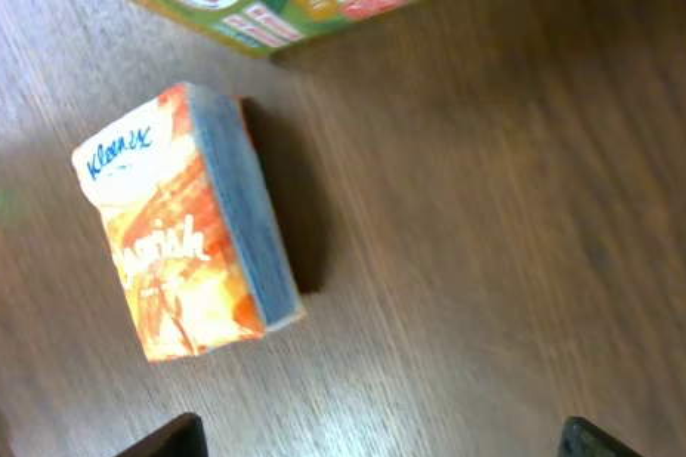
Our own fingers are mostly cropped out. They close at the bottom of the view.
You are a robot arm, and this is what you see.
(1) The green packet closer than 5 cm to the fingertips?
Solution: no
